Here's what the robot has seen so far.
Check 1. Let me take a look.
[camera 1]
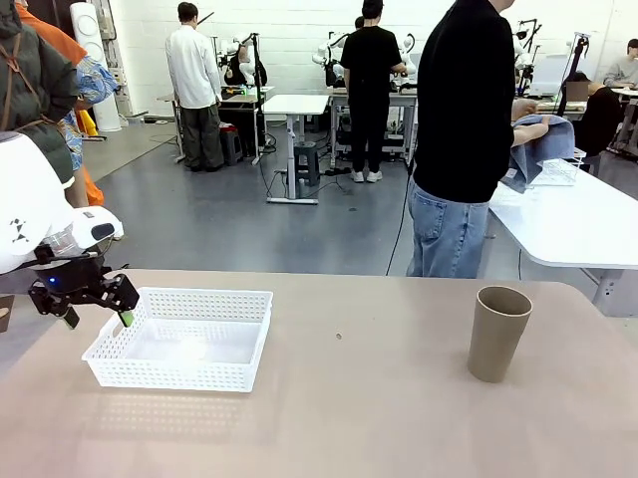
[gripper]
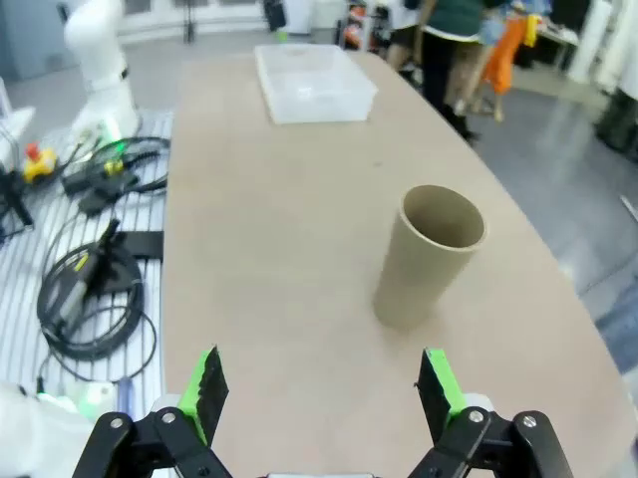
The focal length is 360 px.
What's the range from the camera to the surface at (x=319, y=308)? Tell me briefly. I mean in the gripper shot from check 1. About 1.4 ft.
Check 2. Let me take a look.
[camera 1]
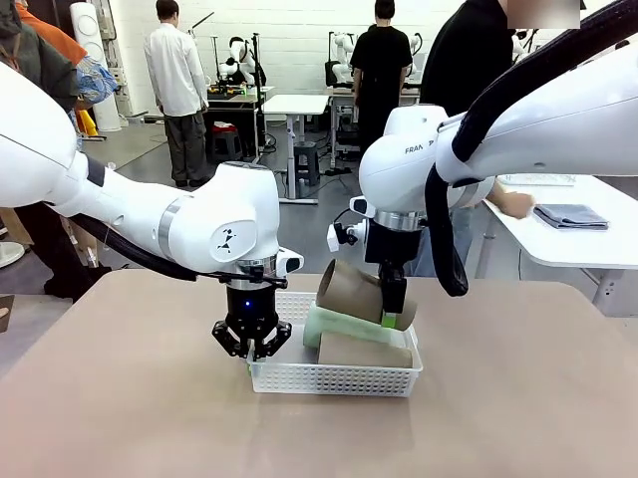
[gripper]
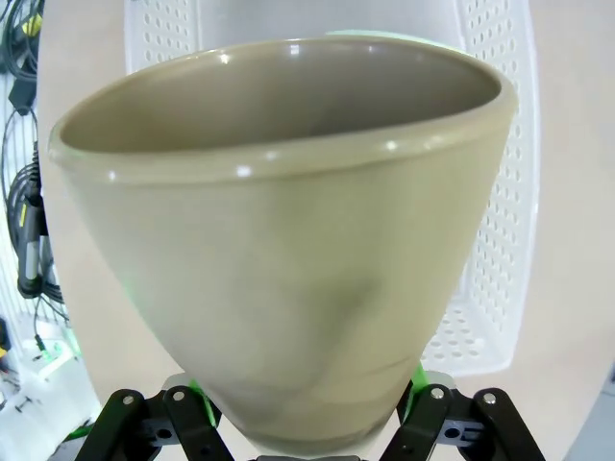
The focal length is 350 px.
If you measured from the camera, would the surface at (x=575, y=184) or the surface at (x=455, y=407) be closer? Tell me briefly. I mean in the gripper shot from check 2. The surface at (x=455, y=407), by the look of it.
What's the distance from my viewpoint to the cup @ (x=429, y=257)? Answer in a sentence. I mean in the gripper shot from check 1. It's roughly 1.0 ft from the lens.
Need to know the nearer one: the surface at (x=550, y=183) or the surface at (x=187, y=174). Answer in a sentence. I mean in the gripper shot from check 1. The surface at (x=187, y=174) is closest.
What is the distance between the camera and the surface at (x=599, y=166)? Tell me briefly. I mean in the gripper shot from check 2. 0.7 ft or so.
